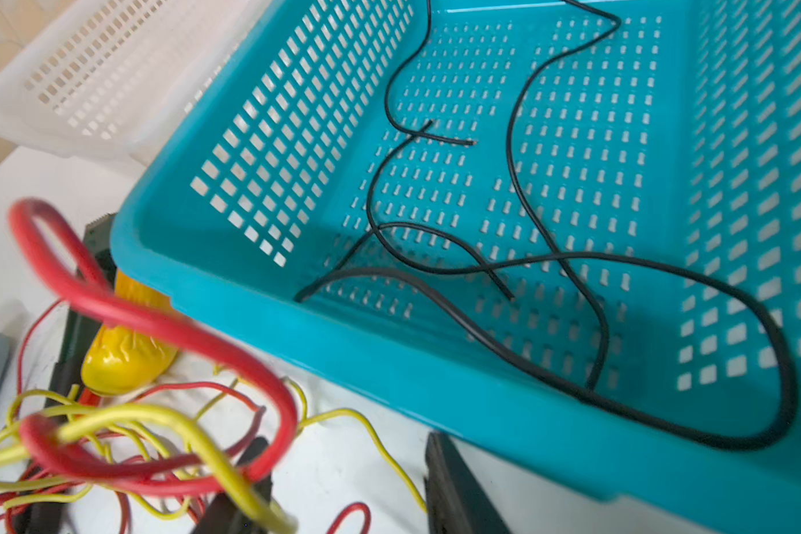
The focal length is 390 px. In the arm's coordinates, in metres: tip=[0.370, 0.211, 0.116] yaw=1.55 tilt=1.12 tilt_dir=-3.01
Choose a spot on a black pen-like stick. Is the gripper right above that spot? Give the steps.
Black pen-like stick: at (38, 522)
Where the gripper would land: (344, 456)
Gap right in the image ≈ -0.209 m
Gap up in the image ≈ -0.007 m
Image right, in the arm's axes = (cos(yaw), sin(yaw)) = (cos(1.55), sin(1.55)) = (0.021, 1.000)
Image up, in the arm's axes = (-sin(yaw), cos(yaw)) = (-1.000, 0.021)
Move = gap right · image right + gap up · image up = -0.209 · (0.021, 1.000) + (-0.007) · (-1.000, 0.021) = (0.003, -0.209) m
New position = tip + move = (0.370, 0.211) + (0.003, -0.209) = (0.373, 0.002) m
Distance to move = √(0.003² + (-0.209)²) = 0.209 m
Lined up (within 0.02 m)? 0.209 ≥ 0.02, so no
